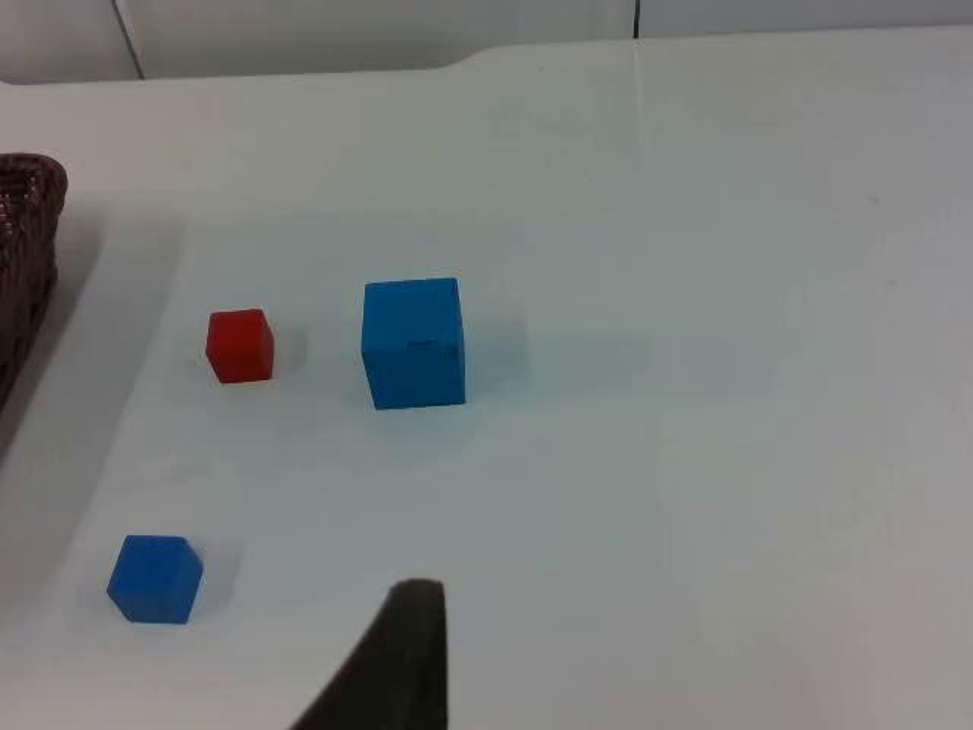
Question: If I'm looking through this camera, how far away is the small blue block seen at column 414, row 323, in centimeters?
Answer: 47.3 centimeters

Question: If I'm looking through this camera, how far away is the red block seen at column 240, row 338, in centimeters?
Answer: 50.4 centimeters

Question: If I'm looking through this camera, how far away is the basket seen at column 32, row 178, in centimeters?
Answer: 53.1 centimeters

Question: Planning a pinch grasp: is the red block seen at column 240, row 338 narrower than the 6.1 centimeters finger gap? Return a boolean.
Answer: True

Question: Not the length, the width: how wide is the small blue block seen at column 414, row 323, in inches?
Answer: 2.0 inches

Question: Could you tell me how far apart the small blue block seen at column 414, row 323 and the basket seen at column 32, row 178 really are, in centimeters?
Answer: 24.4 centimeters

